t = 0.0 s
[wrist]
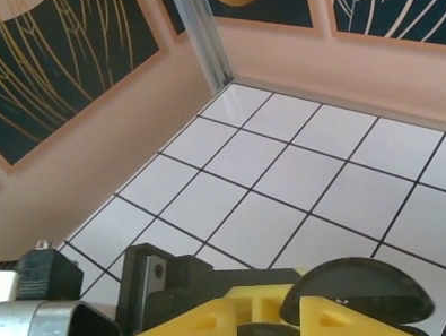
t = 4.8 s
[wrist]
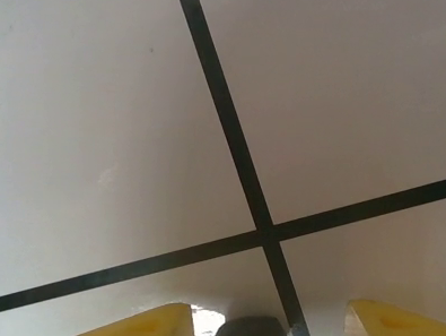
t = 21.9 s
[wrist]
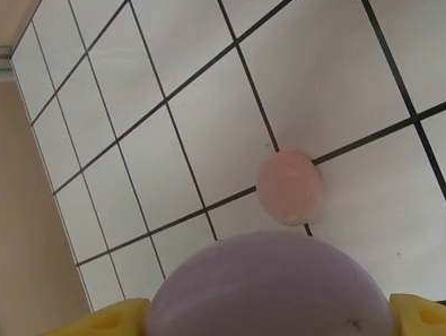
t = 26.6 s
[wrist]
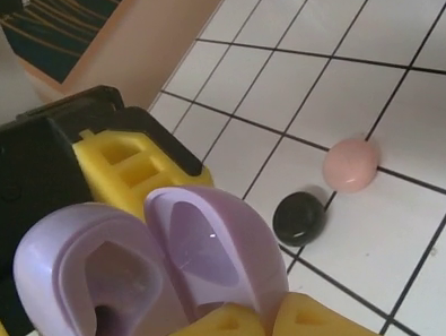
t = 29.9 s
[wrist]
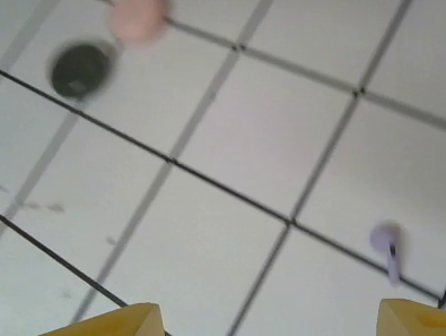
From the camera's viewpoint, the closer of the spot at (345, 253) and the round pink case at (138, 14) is the spot at (345, 253).
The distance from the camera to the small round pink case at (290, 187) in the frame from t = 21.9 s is 11.0 inches.
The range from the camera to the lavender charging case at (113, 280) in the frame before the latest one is 3.4 inches.
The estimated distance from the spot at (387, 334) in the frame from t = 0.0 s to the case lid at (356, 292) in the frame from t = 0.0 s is 2.5 inches.
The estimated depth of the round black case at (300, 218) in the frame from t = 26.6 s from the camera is 14.9 inches.
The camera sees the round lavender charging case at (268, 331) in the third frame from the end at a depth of 2.7 inches.
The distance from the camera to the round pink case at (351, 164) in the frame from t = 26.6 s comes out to 14.4 inches.
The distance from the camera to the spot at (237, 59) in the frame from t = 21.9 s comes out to 12.5 inches.
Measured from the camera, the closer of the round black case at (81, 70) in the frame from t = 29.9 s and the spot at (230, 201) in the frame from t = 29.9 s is the spot at (230, 201) in the frame from t = 29.9 s.
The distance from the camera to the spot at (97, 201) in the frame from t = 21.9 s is 20.7 inches.
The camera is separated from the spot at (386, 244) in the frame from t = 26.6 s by 13.0 inches.
